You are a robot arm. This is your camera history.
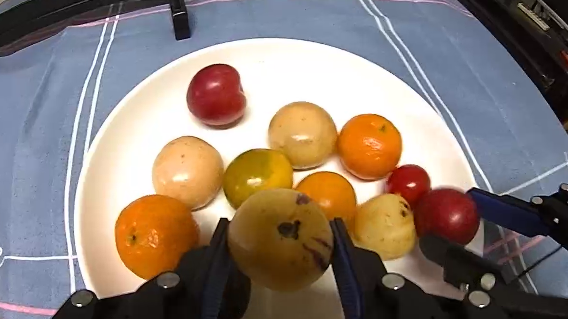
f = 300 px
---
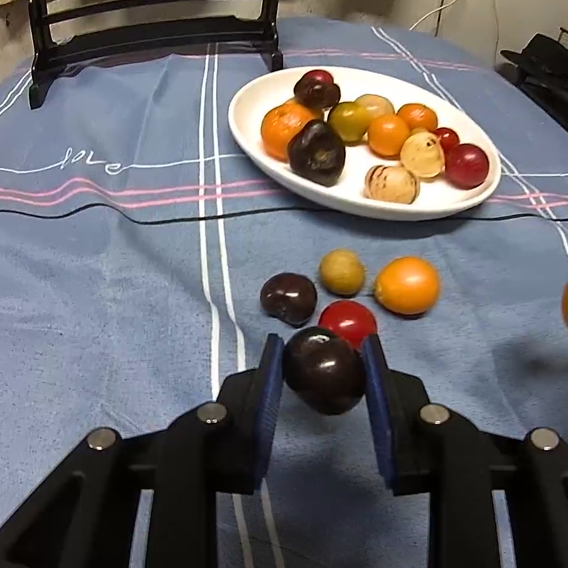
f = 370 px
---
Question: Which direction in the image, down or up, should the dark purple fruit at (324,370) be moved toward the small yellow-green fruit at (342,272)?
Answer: up

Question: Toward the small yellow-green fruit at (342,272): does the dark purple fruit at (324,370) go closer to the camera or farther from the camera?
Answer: farther

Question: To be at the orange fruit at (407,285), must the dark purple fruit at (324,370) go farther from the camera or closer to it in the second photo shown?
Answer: farther

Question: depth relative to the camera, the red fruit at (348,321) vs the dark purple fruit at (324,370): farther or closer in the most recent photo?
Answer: farther

